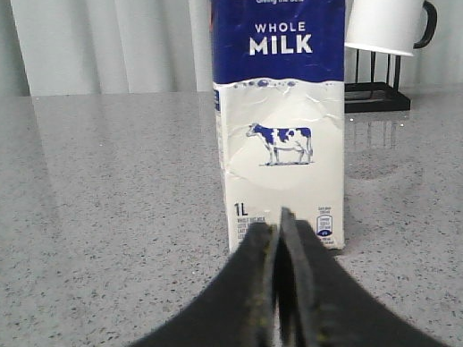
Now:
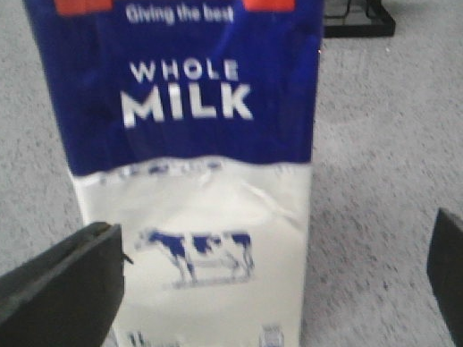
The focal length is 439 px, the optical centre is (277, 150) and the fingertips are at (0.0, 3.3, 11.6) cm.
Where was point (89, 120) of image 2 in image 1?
[234, 50]
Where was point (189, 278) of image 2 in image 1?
[275, 160]
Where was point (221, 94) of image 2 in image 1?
[296, 40]
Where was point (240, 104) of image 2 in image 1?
[305, 44]
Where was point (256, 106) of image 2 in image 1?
[314, 45]
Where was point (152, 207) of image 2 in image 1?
[258, 107]
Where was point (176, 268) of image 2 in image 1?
[268, 152]
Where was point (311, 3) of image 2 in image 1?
out of view
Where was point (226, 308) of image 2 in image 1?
[296, 185]
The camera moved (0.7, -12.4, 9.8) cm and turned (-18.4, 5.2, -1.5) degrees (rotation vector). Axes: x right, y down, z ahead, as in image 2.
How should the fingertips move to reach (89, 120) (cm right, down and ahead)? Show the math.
Same point in image 1: (234, 50)
Lens distortion: small
Corrected for the turn = (234, 50) rotated by (18.4, -5.2, 1.5) degrees = (189, -121)
Shift in y = -121 - 120 = -241 px
Pixels from centre = -121 - 150 = -271 px
Depth = (focal length * move down - pixels from centre * move ahead) / shift = (439 * (-12.4) - (-271) * 9.8) / (-241) = (-5443.6 - (-2655.8)) / (-241) = -2787.8 / (-241) = 11.6 cm
Right of the camera = (x - centre x) * depth / focal length = (89 - 277) * 11.6 / 439 = -5.0 cm
Down from the camera = (y - centre y) * depth / focal length = (120 - 150) * 11.6 / 439 = -0.8 cm
From the fingertips = (right, down, depth) - fingertips = (-5.0, -0.8, 11.6) - (0.0, 3.3, 11.6) = (-5.0, -4.1, 0.0) cm
Would closing now pinch that exact spot? no
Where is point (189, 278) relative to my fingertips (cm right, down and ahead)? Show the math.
Same point in image 1: (275, 160)
Lens distortion: small
Corrected for the turn = (275, 160) rotated by (18.4, -5.2, 1.5) degrees = (235, 14)
Shift in y = 14 - 278 = -264 px
Pixels from centre = 14 - 150 = -136 px
Depth = (focal length * move down - pixels from centre * move ahead) / shift = (439 * (-12.4) - (-136) * 9.8) / (-264) = (-5443.6 - (-1332.8)) / (-264) = -4110.8 / (-264) = 15.6 cm
Right of the camera = (x - centre x) * depth / focal length = (189 - 277) * 15.6 / 439 = -3.1 cm
Down from the camera = (y - centre y) * depth / focal length = (278 - 150) * 15.6 / 439 = 4.5 cm
From the fingertips = (right, down, depth) - fingertips = (-3.1, 4.5, 15.6) - (0.0, 3.3, 11.6) = (-3.1, 1.2, 4.0) cm
Would closing now pinch that exact spot? no
